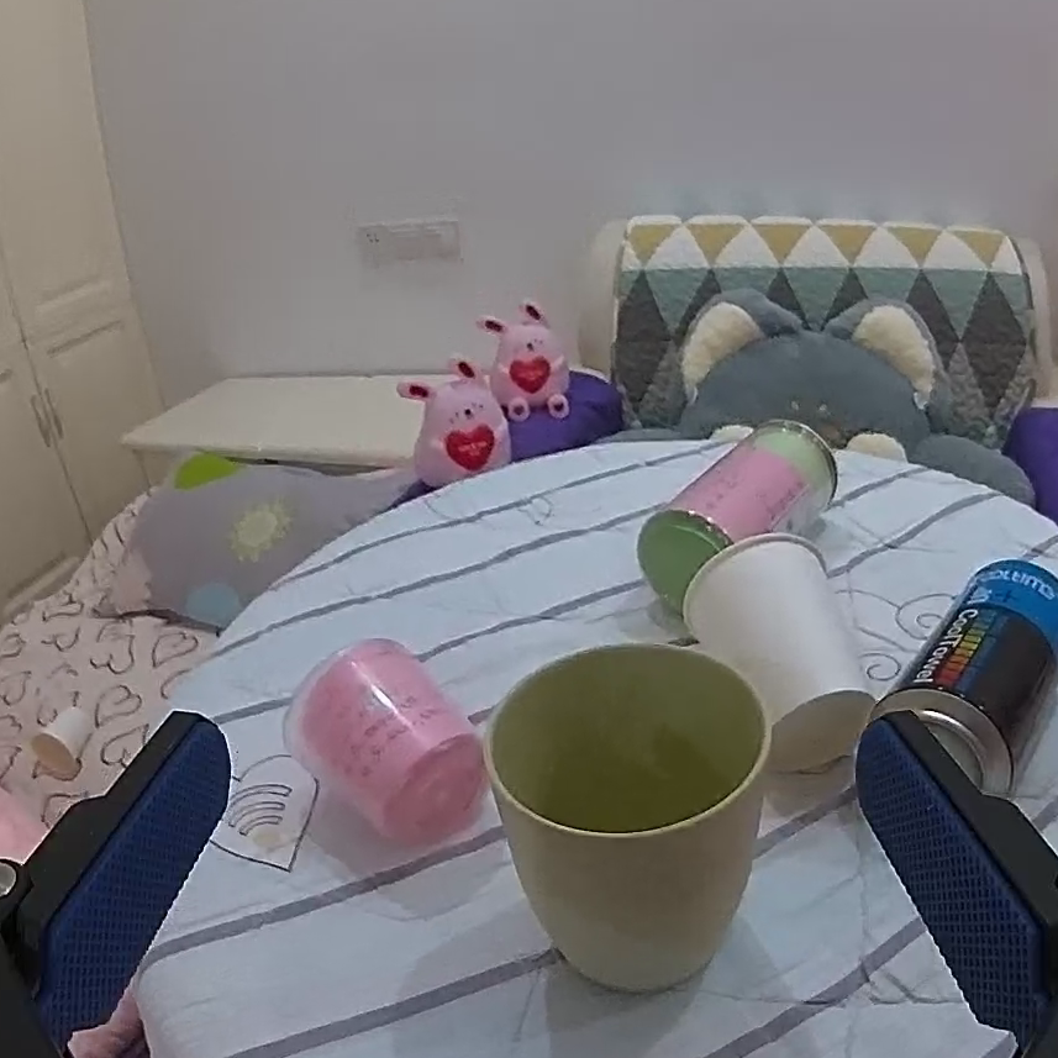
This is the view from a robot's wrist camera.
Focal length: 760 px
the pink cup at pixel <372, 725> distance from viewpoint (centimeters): 27.0
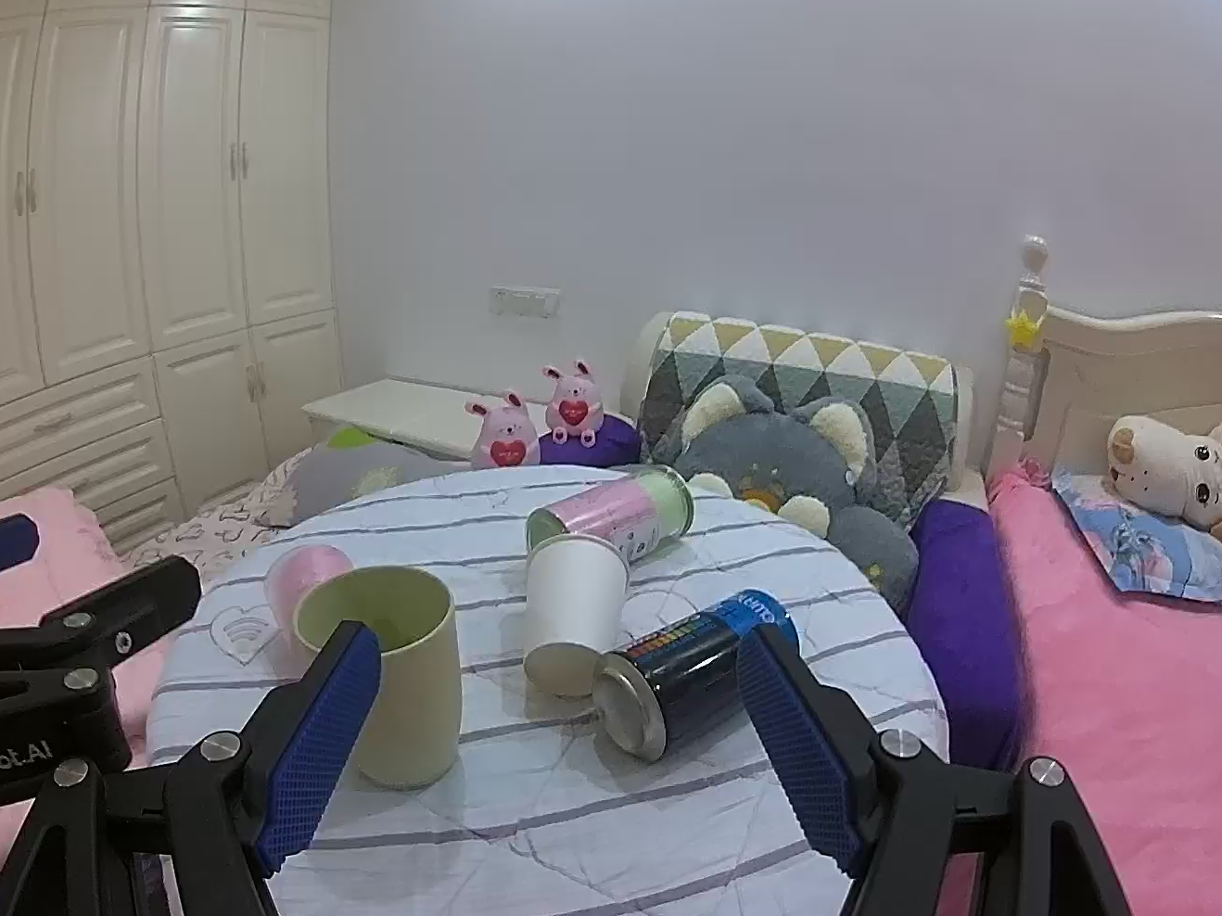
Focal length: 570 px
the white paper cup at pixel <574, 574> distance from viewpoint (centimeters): 34.7
